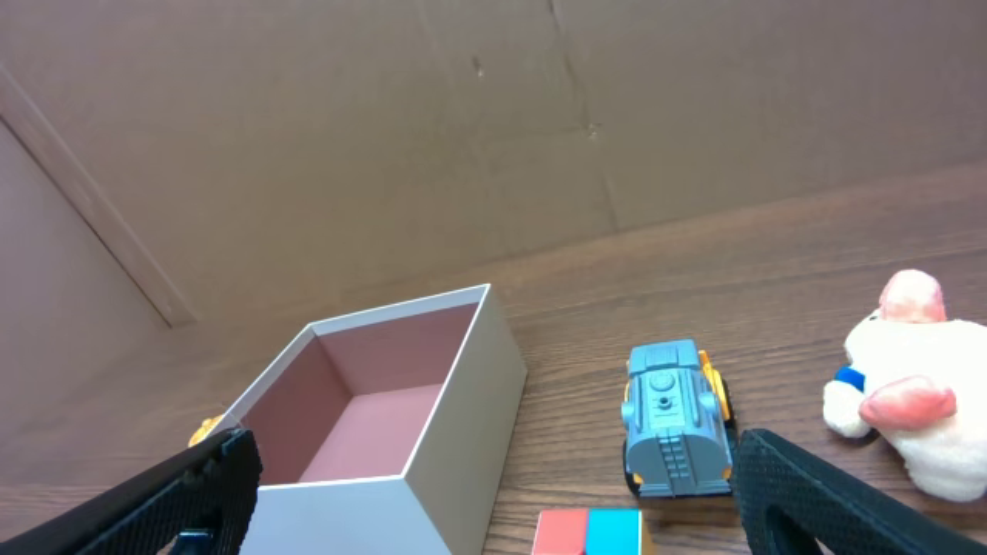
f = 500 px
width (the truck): 0.05 m
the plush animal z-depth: 0.22 m
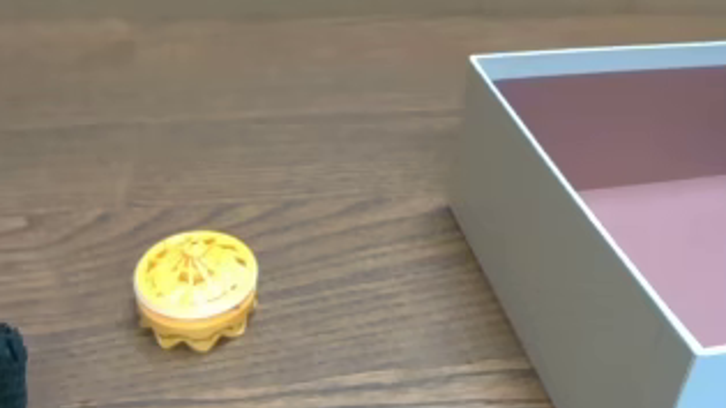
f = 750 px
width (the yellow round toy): 0.05 m
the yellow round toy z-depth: 0.31 m
